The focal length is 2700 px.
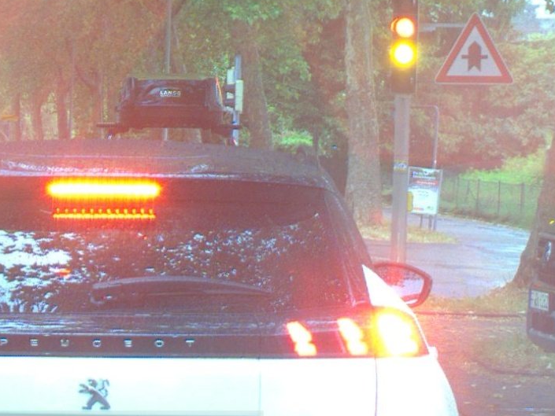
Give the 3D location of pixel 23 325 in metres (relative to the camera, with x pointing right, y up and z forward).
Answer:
(-0.56, -0.26, 5.98)

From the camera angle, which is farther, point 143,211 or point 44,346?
point 143,211

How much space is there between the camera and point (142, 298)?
19.6ft

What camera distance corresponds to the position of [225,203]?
6044mm

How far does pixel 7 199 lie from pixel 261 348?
2.35ft

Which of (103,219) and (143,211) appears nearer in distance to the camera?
(103,219)

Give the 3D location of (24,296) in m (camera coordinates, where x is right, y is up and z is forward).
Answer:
(-0.56, -0.20, 5.98)

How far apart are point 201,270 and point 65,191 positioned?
0.35 meters

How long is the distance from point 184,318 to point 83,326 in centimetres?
23

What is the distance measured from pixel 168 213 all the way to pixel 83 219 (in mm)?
322

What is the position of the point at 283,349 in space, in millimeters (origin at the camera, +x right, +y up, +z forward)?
(12, -318, 6102)

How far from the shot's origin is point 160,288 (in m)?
6.00

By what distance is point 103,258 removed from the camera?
6.00 metres

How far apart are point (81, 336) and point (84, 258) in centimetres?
18

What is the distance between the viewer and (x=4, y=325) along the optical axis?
600 centimetres

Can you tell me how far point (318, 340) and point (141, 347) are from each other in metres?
0.39

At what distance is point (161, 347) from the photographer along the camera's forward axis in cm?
599

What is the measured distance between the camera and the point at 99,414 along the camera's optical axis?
19.5ft

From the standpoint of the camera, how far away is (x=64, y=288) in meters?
6.02

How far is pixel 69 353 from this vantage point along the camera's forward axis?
6.00 m
